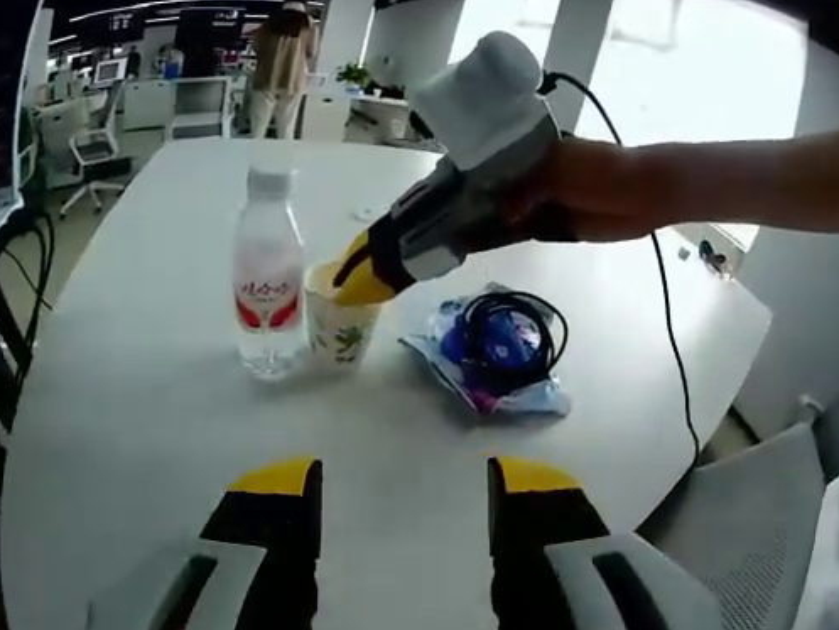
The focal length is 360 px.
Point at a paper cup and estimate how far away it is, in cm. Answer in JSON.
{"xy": [340, 331], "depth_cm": 27.2}
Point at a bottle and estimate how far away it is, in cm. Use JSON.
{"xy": [269, 255], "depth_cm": 21.6}
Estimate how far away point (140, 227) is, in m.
0.426
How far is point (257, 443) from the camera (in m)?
0.233
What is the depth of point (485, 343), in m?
0.349
